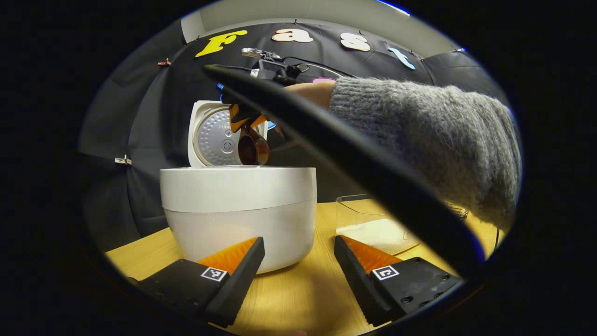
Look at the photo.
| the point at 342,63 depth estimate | 532 millimeters. |
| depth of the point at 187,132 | 518 millimeters. |
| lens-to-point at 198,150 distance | 343 millimeters. |
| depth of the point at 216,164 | 376 millimeters. |
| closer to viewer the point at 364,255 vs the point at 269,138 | The point at 364,255. |
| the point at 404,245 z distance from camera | 231 millimeters. |
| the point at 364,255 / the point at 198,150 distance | 436 millimeters. |
